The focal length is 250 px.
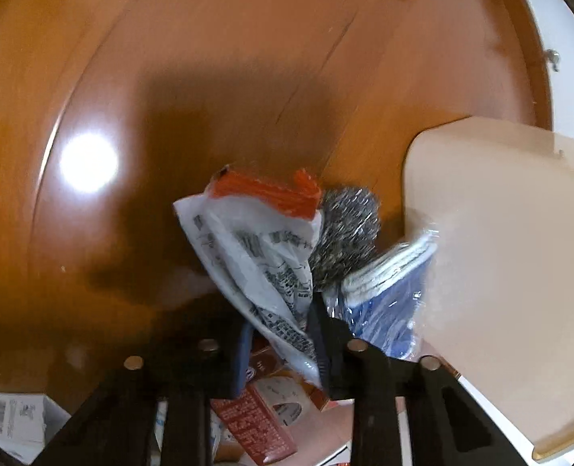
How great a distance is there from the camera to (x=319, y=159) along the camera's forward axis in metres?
0.102

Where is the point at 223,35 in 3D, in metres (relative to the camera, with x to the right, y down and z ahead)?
(-0.021, -0.070, 0.064)

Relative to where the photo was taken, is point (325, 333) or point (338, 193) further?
point (338, 193)

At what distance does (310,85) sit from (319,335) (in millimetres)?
98

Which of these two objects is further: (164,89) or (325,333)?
(325,333)

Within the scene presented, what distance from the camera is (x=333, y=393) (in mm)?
64

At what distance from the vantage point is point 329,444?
0.352 metres

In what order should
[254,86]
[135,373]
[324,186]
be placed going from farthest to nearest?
[324,186] → [254,86] → [135,373]

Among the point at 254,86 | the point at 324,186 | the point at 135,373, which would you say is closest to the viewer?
the point at 135,373

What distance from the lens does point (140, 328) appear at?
0.092 m

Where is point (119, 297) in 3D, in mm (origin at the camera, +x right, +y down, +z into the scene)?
(-68, 26, 82)

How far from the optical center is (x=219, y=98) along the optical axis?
0.074 metres

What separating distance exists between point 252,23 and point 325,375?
127 mm

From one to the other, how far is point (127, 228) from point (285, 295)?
0.217 feet

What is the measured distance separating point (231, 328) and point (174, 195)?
54mm

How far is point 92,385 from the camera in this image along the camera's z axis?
0.087 meters

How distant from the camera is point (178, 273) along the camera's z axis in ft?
0.301

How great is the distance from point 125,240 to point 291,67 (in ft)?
0.297

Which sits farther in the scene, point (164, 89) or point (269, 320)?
point (269, 320)

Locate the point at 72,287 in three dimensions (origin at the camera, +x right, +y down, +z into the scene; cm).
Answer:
(-8.6, 2.2, 6.9)

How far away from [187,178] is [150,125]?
0.024 meters

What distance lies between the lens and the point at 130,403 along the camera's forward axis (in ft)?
0.152

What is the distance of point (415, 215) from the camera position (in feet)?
0.462
